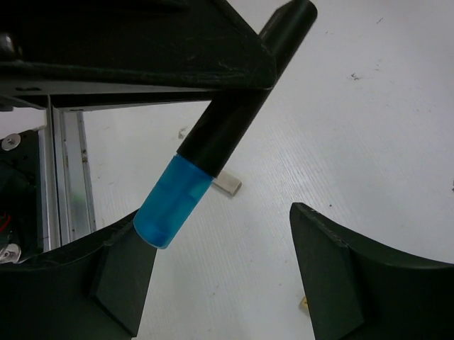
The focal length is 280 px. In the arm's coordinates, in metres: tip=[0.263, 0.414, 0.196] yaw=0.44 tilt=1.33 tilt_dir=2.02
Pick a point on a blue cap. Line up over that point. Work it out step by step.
Blue cap: pixel (172, 202)
Going straight down, the gripper lands at: (224, 207)
Gap right in the picture: about -0.015 m
Gap up in the picture: about -0.015 m
Picture right, in the arm's axes = (cos(yaw), sin(yaw)) = (cos(0.44), sin(0.44)) = (0.905, 0.426)
Picture up, in the arm's axes = (-sin(yaw), cos(yaw)) = (-0.426, 0.905)
Move = gap right * picture right + gap up * picture up = -0.015 * (0.905, 0.426) + (-0.015) * (-0.426, 0.905) = (-0.007, -0.020) m
Target = tip + move = (0.263, 0.414) + (-0.007, -0.020) = (0.256, 0.394) m
Distance to move = sqrt((-0.007)^2 + (-0.020)^2) = 0.021 m
Lined up already (within 0.02 m)? 0.021 >= 0.02, so no
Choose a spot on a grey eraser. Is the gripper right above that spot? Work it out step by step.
Grey eraser: pixel (227, 184)
Going straight down, the gripper lands at: (224, 207)
Gap right in the picture: about -0.013 m
Gap up in the picture: about 0.092 m
Picture right, in the arm's axes = (cos(yaw), sin(yaw)) = (cos(0.44), sin(0.44)) = (0.905, 0.426)
Picture up, in the arm's axes = (-sin(yaw), cos(yaw)) = (-0.426, 0.905)
Move = gap right * picture right + gap up * picture up = -0.013 * (0.905, 0.426) + 0.092 * (-0.426, 0.905) = (-0.051, 0.078) m
Target = tip + move = (0.263, 0.414) + (-0.051, 0.078) = (0.212, 0.492) m
Distance to move = sqrt((-0.051)^2 + 0.078^2) = 0.093 m
Lined up (within 0.02 m)? 0.093 >= 0.02, so no
